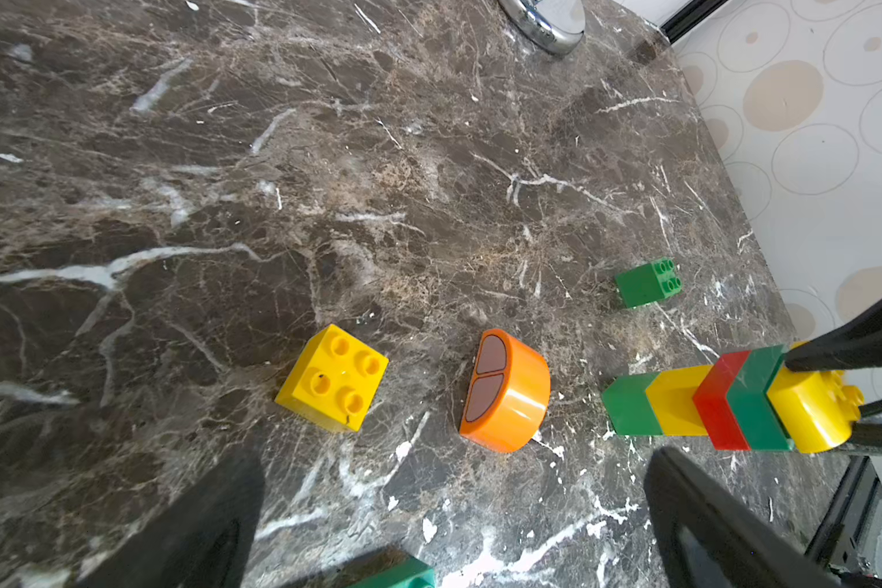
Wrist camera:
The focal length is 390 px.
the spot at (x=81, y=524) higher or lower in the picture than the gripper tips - lower
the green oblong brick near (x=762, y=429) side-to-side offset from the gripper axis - right 17 cm
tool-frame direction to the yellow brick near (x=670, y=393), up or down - down
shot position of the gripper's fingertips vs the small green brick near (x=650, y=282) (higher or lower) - lower
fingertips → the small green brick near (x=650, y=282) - 30 cm
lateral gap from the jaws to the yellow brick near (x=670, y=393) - right 15 cm
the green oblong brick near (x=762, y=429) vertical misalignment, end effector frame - down 9 cm
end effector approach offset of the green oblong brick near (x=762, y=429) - 9 cm
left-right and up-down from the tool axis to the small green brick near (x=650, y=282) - right 18 cm, down 9 cm
